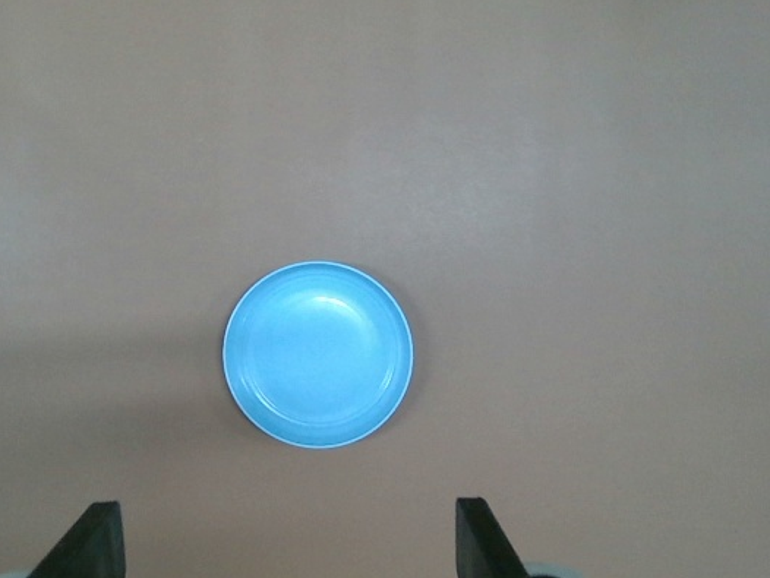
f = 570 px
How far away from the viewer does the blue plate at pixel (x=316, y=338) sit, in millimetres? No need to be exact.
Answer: 605
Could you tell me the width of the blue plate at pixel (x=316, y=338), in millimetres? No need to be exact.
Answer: 197
